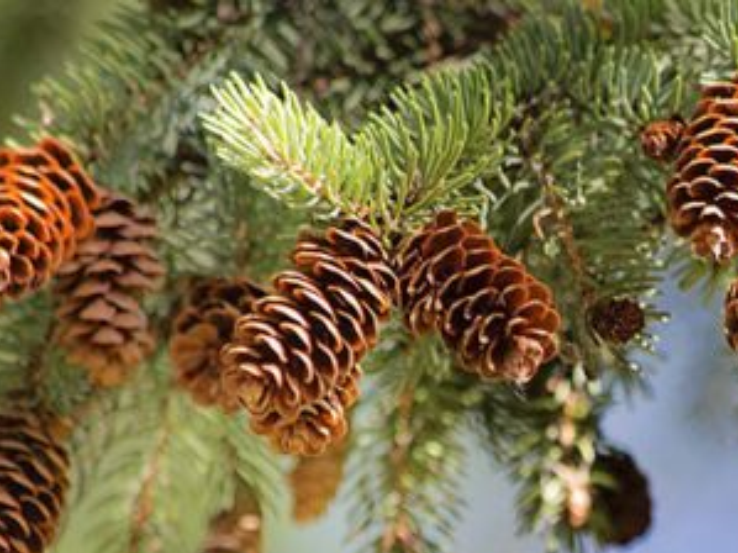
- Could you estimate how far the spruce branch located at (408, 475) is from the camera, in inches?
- Somewhere near 26.6 in.
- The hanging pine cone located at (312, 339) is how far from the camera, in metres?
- The depth is 0.514 m.
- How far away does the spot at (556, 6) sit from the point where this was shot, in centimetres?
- Roughly 60.7 cm from the viewpoint.
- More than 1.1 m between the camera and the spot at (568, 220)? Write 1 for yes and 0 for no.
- 0
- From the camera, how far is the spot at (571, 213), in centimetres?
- Roughly 57.2 cm.
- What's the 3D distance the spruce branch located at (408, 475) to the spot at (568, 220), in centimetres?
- Straight line: 12.7 cm.
